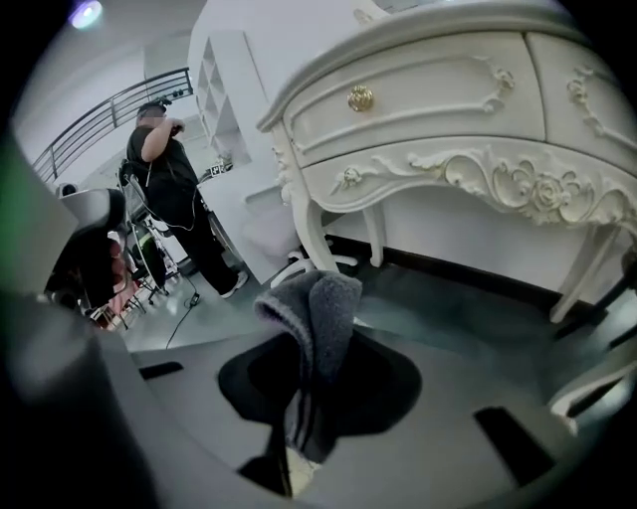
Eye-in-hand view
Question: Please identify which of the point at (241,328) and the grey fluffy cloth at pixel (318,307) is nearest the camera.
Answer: the grey fluffy cloth at pixel (318,307)

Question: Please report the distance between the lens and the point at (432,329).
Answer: 47.6 centimeters.

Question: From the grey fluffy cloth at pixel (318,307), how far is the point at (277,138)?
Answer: ~37.6 centimeters

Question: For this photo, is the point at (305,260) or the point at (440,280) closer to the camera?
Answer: Looks like the point at (440,280).

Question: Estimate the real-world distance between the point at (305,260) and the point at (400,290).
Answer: I get 53.8 centimeters.

